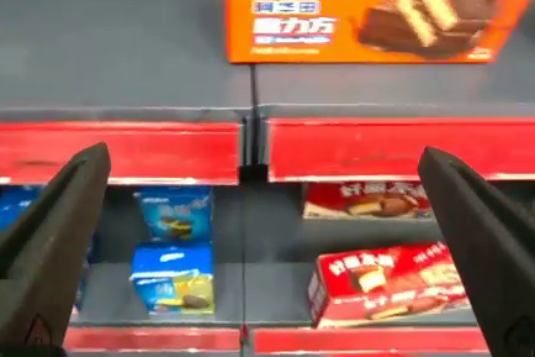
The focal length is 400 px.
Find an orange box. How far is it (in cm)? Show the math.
Location: (387, 4)
Endpoints: (224, 6), (526, 6)
Span in pixels = 526 − 224 = 302 px
True span ≈ 18.0 cm
Depth = focal length × true span / span in pixels = 400 × 18.0 / 302 = 23.8 cm
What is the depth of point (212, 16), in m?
0.312
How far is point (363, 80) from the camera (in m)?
0.262
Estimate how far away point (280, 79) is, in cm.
26.4
